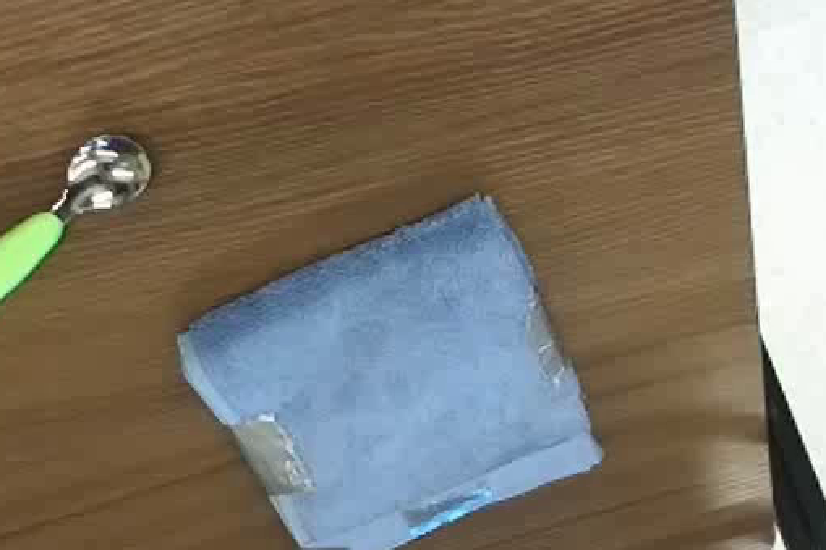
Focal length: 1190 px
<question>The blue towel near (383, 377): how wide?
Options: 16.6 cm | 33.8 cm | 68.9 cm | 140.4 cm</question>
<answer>16.6 cm</answer>
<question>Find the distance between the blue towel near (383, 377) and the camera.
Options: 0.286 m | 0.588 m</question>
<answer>0.588 m</answer>
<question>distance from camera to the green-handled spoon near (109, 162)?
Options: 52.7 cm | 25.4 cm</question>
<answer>52.7 cm</answer>
